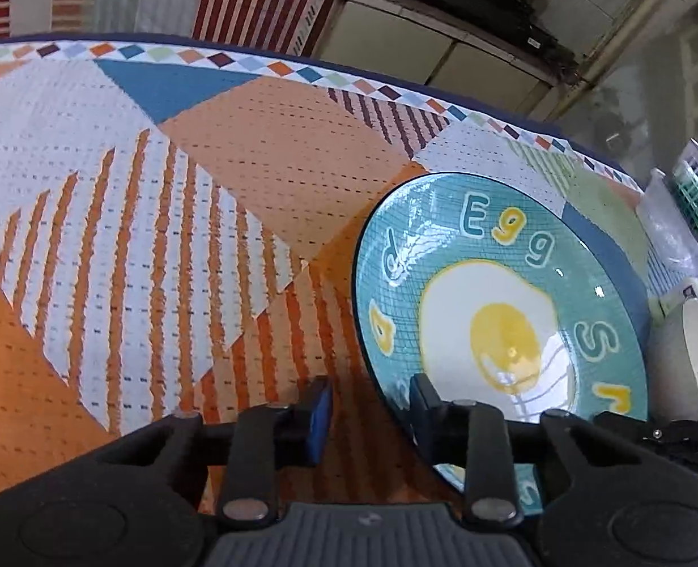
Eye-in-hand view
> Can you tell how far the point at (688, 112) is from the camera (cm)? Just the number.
61.6
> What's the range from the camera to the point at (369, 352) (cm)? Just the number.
15.4
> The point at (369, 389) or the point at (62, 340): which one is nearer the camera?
point at (62, 340)
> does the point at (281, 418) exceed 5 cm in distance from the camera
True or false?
true
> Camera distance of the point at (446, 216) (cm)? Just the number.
23.0
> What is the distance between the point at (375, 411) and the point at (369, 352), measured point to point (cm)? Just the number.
3.7
